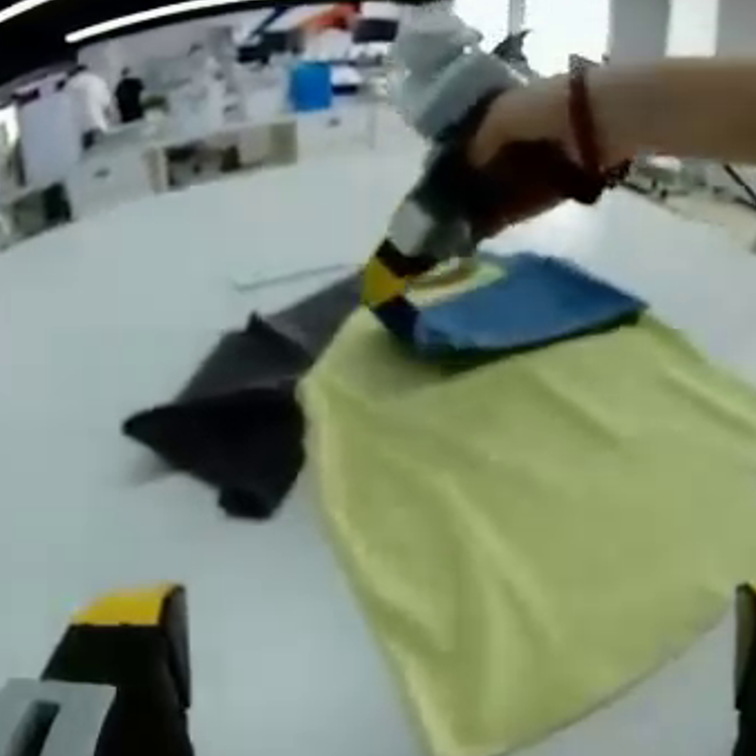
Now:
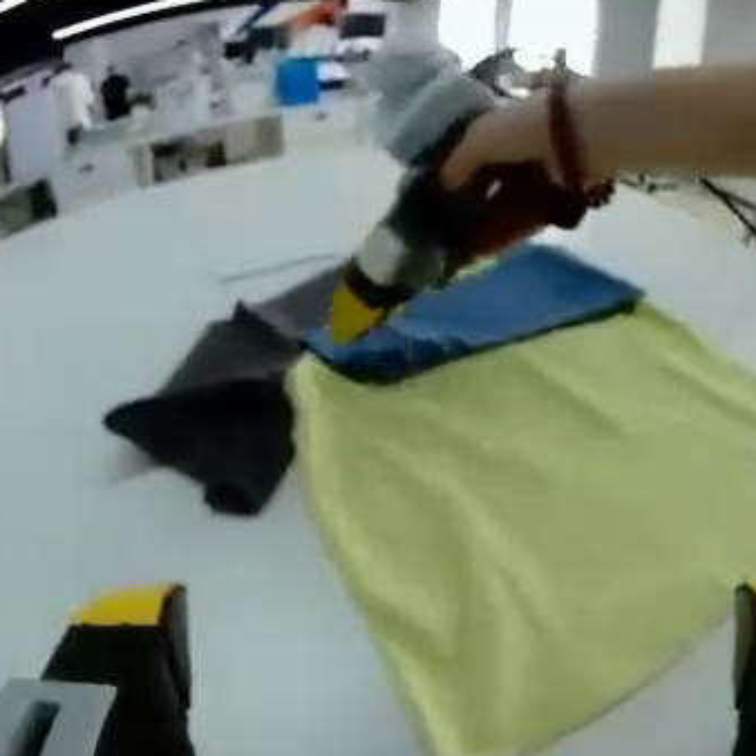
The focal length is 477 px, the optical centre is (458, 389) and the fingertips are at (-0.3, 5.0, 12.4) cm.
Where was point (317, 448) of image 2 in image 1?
[327, 455]
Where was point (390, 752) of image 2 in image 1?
[388, 749]
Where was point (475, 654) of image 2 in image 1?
[470, 651]
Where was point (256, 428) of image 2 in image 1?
[268, 436]
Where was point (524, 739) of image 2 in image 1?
[513, 733]
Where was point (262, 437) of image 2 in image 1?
[274, 444]
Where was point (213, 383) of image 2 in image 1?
[227, 393]
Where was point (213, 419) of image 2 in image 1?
[227, 427]
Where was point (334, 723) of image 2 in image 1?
[336, 717]
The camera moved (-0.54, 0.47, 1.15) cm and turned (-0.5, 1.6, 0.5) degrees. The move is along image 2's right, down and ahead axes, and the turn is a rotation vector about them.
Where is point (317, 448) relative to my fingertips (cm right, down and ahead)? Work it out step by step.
In image 1: (327, 455)
Lens distortion: small
Corrected for the turn = (327, 455) rotated by (0.5, -1.6, -0.5) degrees = (313, 452)
Disparity in x = 313 − 317 = -4 px, too small to triangulate
Estimated depth ≈ 25.9 cm
Right of the camera ≈ -7.9 cm
Down from the camera ≈ 3.3 cm
Offset = (right, down, depth) − fingertips = (-7.9, 3.3, 25.9) − (-0.3, 5.0, 12.4) = (-7.6, -1.7, 13.5) cm
If I closed now, would that point be between the fingertips? no
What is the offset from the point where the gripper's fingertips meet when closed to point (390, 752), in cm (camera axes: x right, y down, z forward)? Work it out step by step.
In image 1: (388, 749)
Lens distortion: significant, but it mostly cancels in the depth
Corrected for the turn = (388, 749) rotated by (0.5, -1.6, -0.5) degrees = (378, 745)
Disparity in x = 378 − 390 = -12 px
Pixels from centre = 378 − 458 = -80 px
Depth = (focal length × move right − pixels from centre × move ahead) / disparity = (477 × (-0.54) − (-80) × 1.15) / (-12) = (-257.58 − (-92)) / (-12) = -165.58 / (-12) = 13.8 cm
Right of the camera ≈ -2.5 cm
Down from the camera ≈ 13.6 cm
Offset = (right, down, depth) − fingertips = (-2.5, 13.6, 13.8) − (-0.3, 5.0, 12.4) = (-2.2, 8.6, 1.4) cm
If I closed now, would that point be between the fingertips? no
